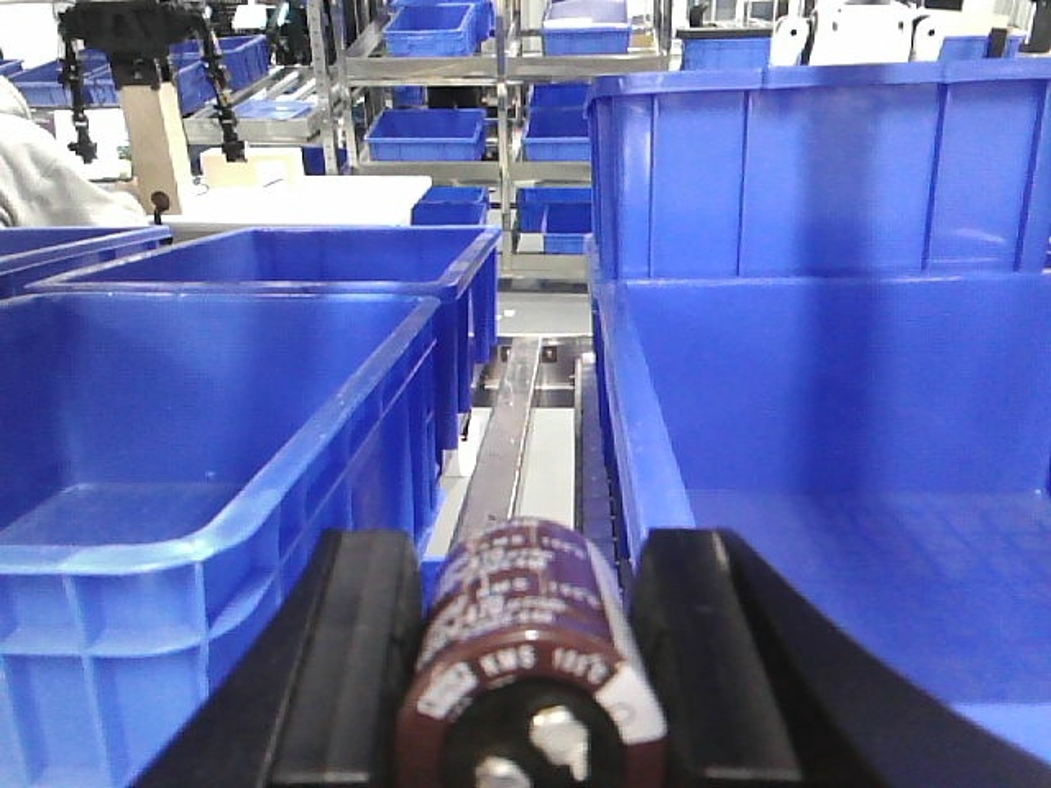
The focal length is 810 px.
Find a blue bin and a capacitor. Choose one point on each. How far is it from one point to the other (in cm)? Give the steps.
Blue bin: pixel (821, 427), depth ≈ 58.6 cm
Capacitor: pixel (534, 673), depth ≈ 8.8 cm
Gap in the image plane ≈ 21.5 cm
Depth gap = 58.6 - 8.8 = 49.8 cm
Straight-line distance = √(gap in the image plane² + depth gap²) = √(21.5² + 49.8²) = 54.2 cm
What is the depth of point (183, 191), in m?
1.810
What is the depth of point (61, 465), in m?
0.641
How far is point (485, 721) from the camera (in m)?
0.087
